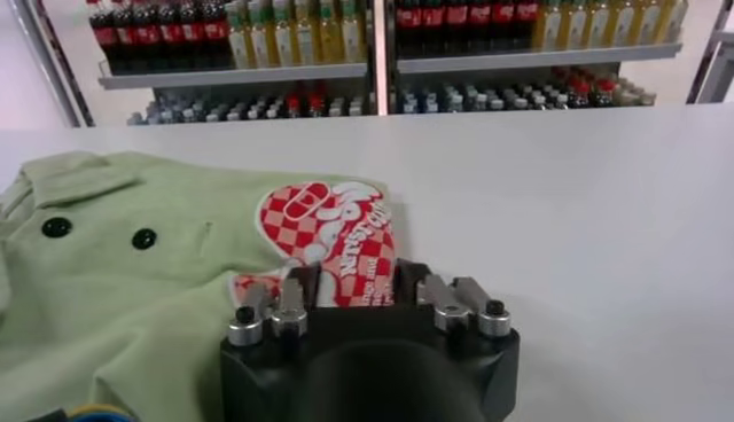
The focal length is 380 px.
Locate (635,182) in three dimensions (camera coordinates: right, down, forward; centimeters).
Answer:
(22.0, -2.5, 30.9)

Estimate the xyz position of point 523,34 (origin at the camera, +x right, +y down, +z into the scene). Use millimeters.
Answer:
(486, -566, 1190)

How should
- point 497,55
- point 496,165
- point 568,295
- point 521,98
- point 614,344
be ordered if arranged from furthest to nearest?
point 521,98
point 497,55
point 496,165
point 568,295
point 614,344

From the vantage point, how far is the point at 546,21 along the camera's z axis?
1147 mm

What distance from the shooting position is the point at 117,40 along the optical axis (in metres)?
1.196

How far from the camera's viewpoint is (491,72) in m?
1.425

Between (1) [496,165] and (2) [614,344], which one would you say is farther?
(1) [496,165]

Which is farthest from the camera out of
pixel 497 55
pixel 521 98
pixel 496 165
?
pixel 521 98

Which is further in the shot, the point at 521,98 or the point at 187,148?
the point at 521,98

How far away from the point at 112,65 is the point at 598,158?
1.466 meters

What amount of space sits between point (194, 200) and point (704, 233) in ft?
1.224

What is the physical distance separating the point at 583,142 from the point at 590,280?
0.208m

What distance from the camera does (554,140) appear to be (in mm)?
388

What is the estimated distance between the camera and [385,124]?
0.448 metres

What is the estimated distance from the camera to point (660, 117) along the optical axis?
0.428 meters

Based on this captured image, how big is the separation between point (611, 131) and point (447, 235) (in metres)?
0.269

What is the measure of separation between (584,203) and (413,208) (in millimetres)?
131

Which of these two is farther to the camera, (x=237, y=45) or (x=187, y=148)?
(x=237, y=45)

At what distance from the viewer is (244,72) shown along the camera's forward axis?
3.967 feet

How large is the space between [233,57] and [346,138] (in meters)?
1.017

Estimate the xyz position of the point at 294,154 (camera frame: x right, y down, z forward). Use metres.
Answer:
(-0.078, -0.059, 0.379)

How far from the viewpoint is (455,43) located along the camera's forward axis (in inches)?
47.53

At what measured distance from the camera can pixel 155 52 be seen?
1213mm
